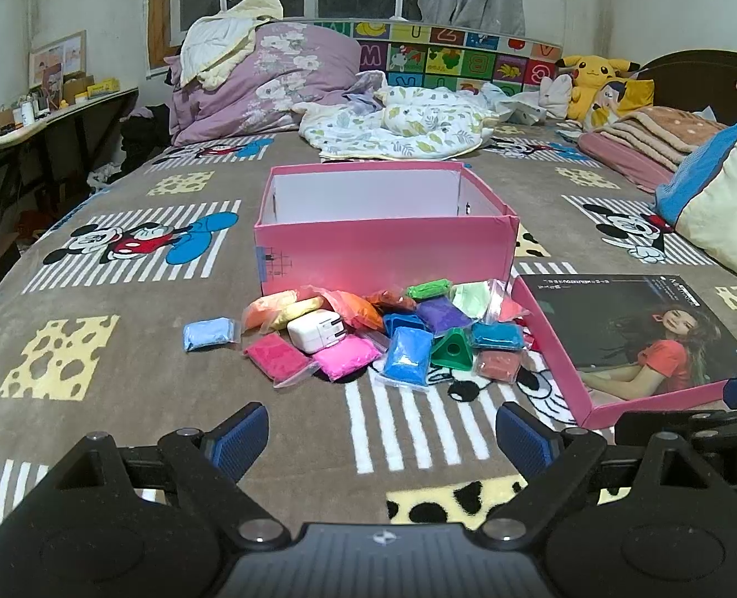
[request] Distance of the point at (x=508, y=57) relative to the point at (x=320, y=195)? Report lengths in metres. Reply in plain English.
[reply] A straight line from the point at (x=320, y=195) to the point at (x=508, y=57) would be 1.664 m long.
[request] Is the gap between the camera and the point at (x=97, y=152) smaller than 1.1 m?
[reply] No.
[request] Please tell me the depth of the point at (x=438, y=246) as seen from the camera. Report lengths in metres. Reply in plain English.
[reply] The depth of the point at (x=438, y=246) is 0.423 m.
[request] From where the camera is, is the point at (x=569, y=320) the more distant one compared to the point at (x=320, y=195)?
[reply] No.
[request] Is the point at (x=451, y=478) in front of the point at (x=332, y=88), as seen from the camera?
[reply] Yes.
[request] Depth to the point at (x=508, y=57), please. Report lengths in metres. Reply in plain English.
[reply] The camera is separated from the point at (x=508, y=57) by 1.672 m.
